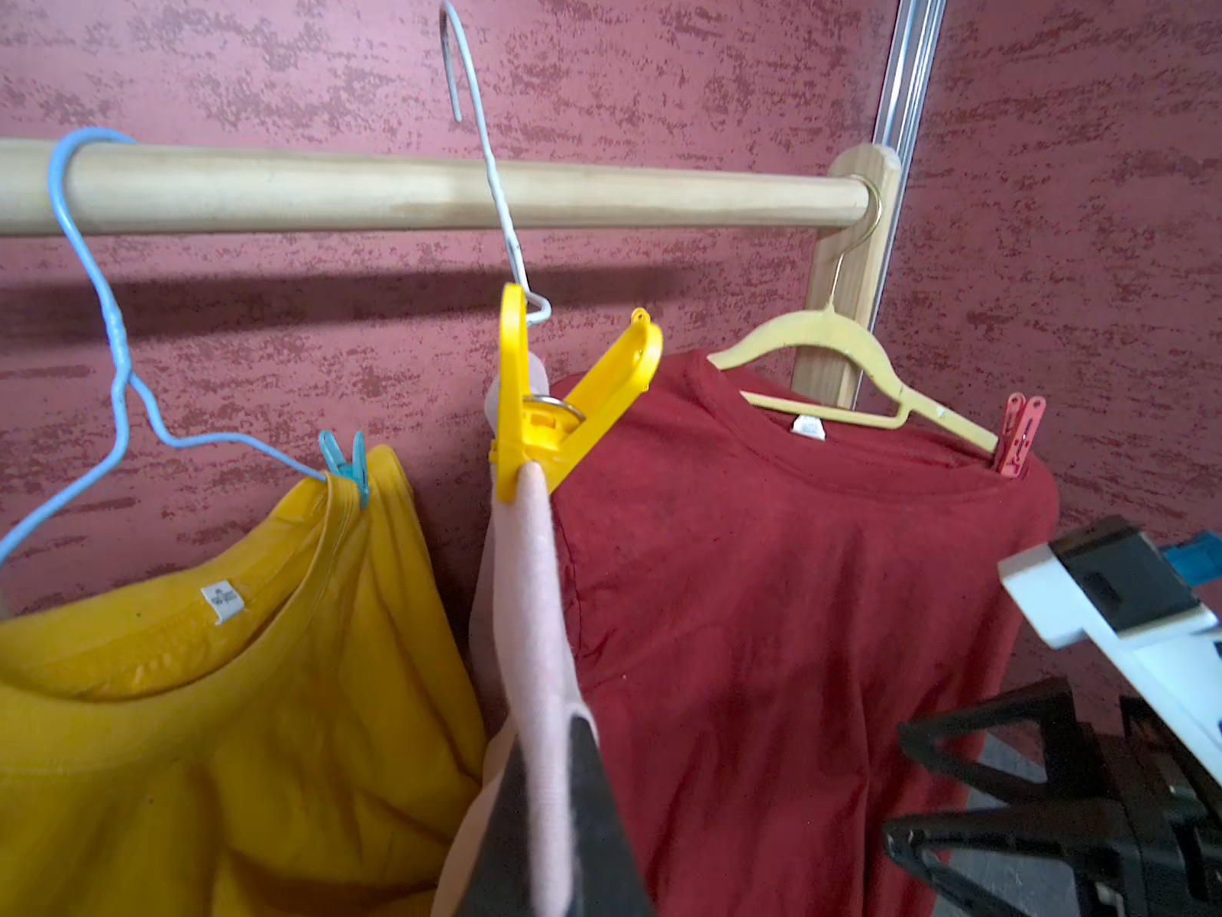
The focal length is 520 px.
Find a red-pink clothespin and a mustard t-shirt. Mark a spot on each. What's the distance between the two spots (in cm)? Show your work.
Red-pink clothespin: at (1023, 412), depth ≈ 36.1 cm
Mustard t-shirt: at (127, 756), depth ≈ 18.4 cm
Gap across the image ≈ 50.0 cm
Depth gap = 36.1 - 18.4 = 17.7 cm
Distance = √(gap across the image² + depth gap²) = √(50.0² + 17.7²) = 53.0 cm
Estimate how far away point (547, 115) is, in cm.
40.7
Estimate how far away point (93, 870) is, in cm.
18.1
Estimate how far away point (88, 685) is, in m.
0.175
